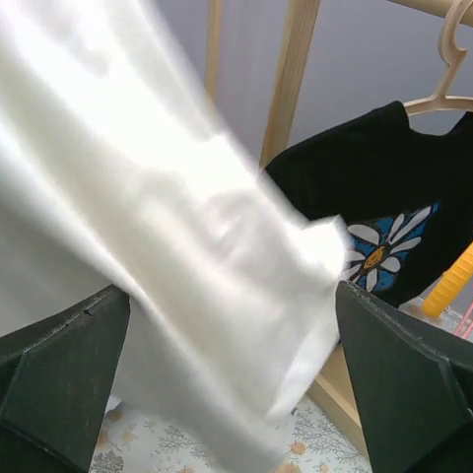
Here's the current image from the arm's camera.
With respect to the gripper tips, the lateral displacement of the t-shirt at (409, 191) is 0.225 m to the right.
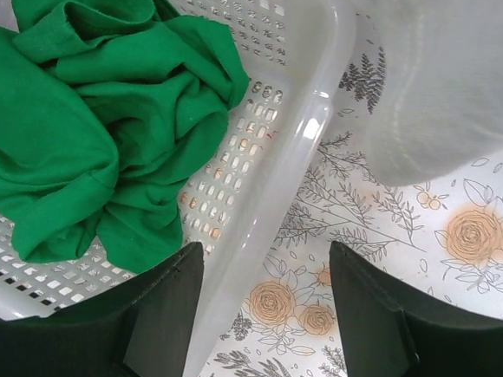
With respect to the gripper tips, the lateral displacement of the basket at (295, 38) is 0.018 m to the right.
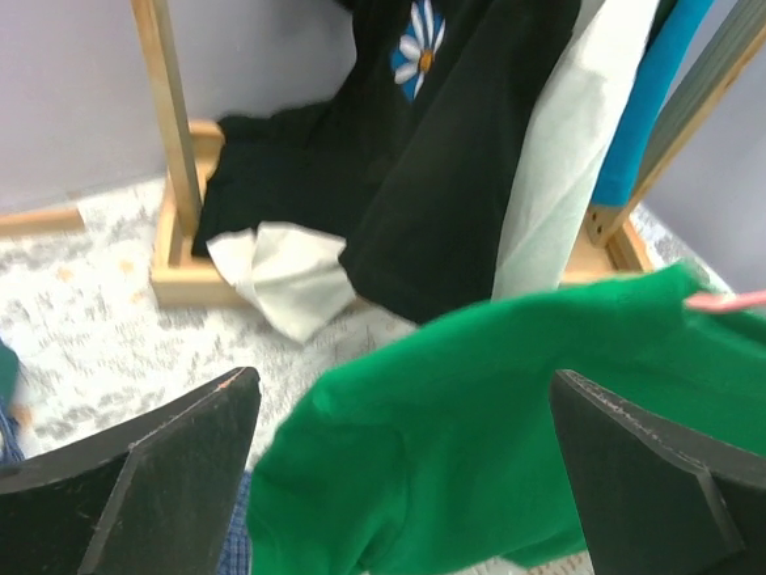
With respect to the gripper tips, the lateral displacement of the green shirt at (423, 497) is 0.008 m to the right.
